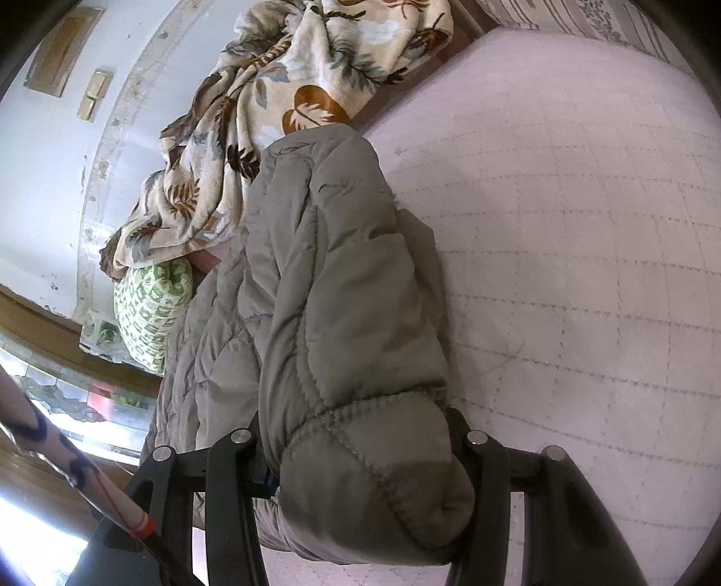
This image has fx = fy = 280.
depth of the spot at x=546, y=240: 14.3 centimetres
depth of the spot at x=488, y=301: 16.4 centimetres
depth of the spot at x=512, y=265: 15.8 centimetres
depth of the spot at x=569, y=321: 12.0 centimetres
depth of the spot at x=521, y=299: 14.7 centimetres
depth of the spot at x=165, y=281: 51.5 centimetres
